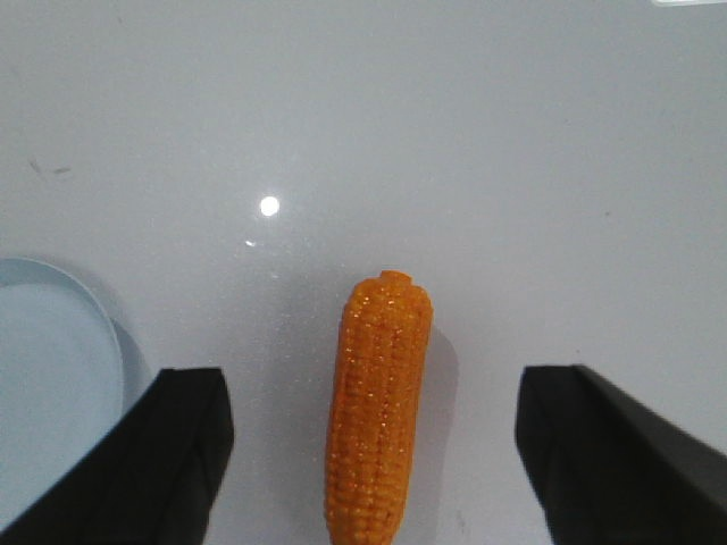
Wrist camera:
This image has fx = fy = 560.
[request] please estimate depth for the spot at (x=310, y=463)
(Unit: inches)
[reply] The depth of the spot at (x=310, y=463) is 11.6 inches.
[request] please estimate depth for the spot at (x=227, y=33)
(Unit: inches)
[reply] The depth of the spot at (x=227, y=33) is 16.1 inches.
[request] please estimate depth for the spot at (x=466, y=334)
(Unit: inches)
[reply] The depth of the spot at (x=466, y=334) is 12.3 inches.
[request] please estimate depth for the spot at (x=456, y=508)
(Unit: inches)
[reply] The depth of the spot at (x=456, y=508) is 11.1 inches.
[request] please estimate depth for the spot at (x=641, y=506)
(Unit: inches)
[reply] The depth of the spot at (x=641, y=506) is 3.0 inches.
